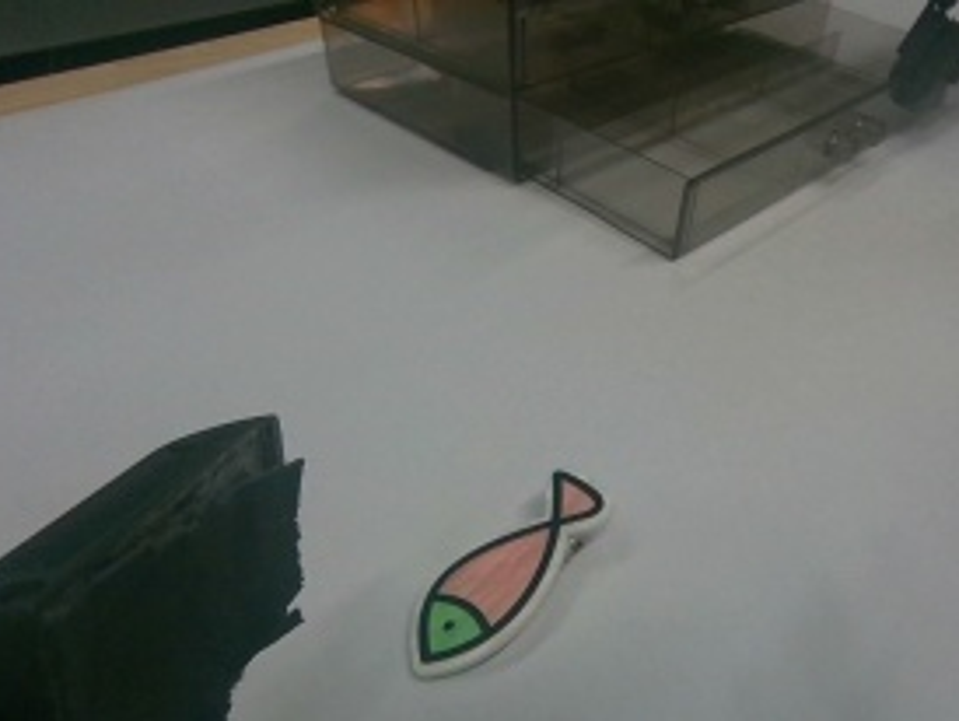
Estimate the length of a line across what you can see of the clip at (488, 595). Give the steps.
Physical size ≈ 5.5 cm
Endpoints: (414, 670), (592, 492)
Size in pixels = √((592 − 414)² + (670 − 492)²) = 252 px
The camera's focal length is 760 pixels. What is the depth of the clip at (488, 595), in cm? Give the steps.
Depth = focal length × physical size / size in pixels = 760 × 5.5 / 252 = 16.6 cm
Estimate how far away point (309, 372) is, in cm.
22.3
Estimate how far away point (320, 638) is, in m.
0.162
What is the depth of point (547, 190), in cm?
30.9
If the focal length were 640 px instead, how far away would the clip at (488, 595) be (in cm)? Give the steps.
Depth = focal length × physical size / size in pixels = 640 × 5.5 / 252 = 14.0 cm
